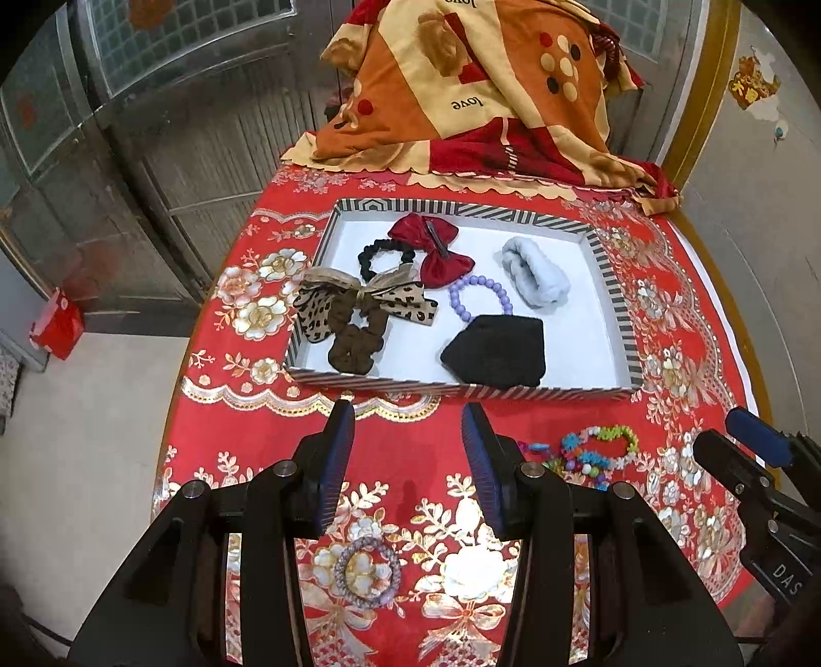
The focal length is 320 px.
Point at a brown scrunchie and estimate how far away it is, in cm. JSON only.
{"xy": [349, 355], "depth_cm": 27.6}
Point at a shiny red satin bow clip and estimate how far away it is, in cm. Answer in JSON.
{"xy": [431, 235], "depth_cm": 34.3}
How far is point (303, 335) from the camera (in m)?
0.285
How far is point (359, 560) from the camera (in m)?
0.204
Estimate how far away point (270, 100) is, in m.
0.562
